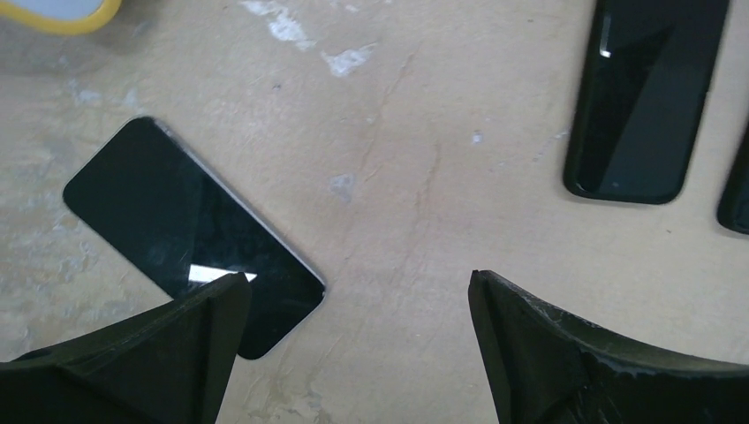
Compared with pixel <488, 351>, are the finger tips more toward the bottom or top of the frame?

The finger tips are closer to the top edge than pixel <488, 351>.

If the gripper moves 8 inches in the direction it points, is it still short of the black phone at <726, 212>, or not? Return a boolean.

False

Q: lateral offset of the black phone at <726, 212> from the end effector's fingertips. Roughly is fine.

9 inches to the right or so.

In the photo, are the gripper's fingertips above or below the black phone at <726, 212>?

In the photo, the gripper's fingertips are below the black phone at <726, 212>.

